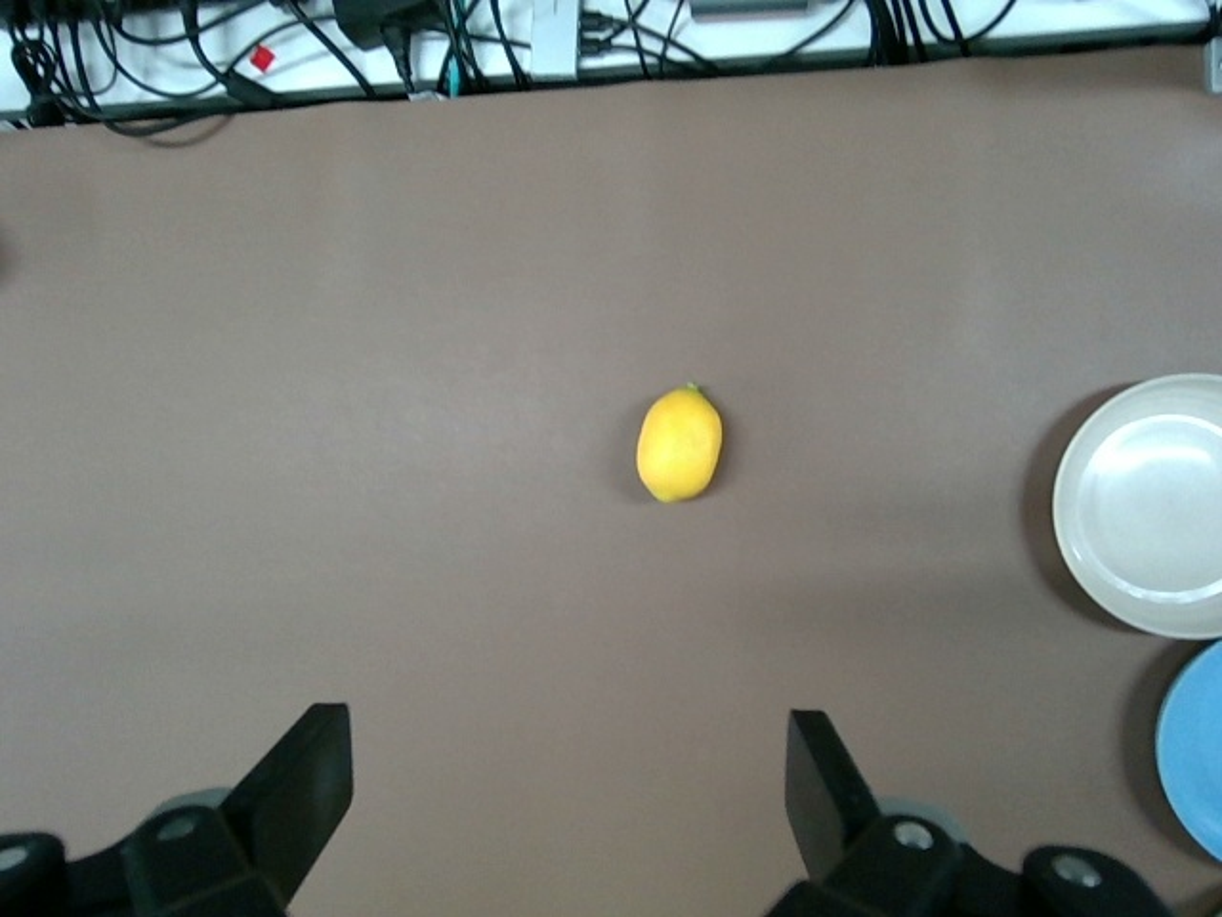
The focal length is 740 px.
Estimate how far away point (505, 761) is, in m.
0.62
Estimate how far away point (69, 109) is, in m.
0.65
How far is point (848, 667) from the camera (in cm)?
59.3
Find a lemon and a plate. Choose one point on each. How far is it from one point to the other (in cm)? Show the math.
Lemon: at (680, 430), depth: about 54.8 cm
Plate: at (1138, 476), depth: about 56.4 cm
Gap across the image: about 35.6 cm
Depth gap = 56.4 - 54.8 = 1.6 cm
Straight-line distance = sqrt(gap across the image^2 + depth gap^2) = sqrt(35.6^2 + 1.6^2) = 35.6 cm
